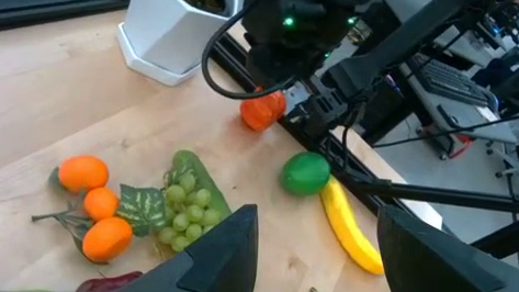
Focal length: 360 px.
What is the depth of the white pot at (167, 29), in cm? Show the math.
Actual size ≈ 11.7 cm
Opposite edges: (128, 6), (208, 39)
Apparent size = √((208 − 128)² + (39 − 6)²) = 87 px
Distance from the camera = focal length × actual size ÷ apparent size = 360 × 11.7 ÷ 87 = 48.4 cm
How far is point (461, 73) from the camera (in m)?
1.327
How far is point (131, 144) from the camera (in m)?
0.442
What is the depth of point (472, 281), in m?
0.061
